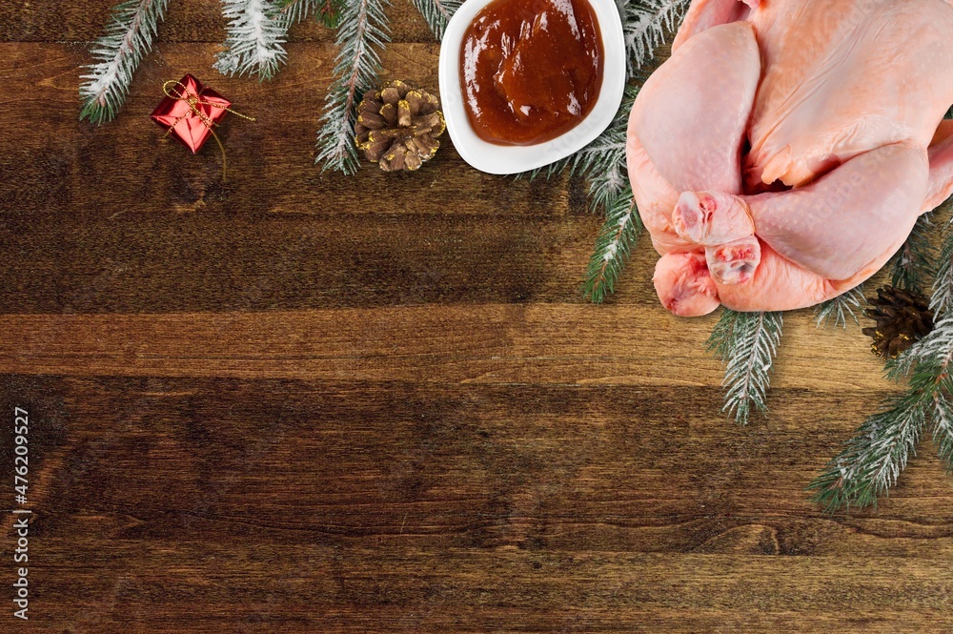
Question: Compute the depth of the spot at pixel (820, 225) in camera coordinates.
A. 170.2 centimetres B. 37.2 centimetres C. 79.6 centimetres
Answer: B. 37.2 centimetres

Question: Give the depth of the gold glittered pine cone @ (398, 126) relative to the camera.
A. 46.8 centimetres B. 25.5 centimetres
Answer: A. 46.8 centimetres

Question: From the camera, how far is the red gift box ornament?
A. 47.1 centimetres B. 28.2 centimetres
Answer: A. 47.1 centimetres

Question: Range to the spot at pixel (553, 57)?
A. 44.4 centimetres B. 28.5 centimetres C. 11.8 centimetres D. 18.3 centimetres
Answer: A. 44.4 centimetres

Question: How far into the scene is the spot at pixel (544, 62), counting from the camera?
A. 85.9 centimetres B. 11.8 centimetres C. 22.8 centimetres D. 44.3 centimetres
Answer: D. 44.3 centimetres

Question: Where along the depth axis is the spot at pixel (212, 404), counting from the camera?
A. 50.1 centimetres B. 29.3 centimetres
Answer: A. 50.1 centimetres

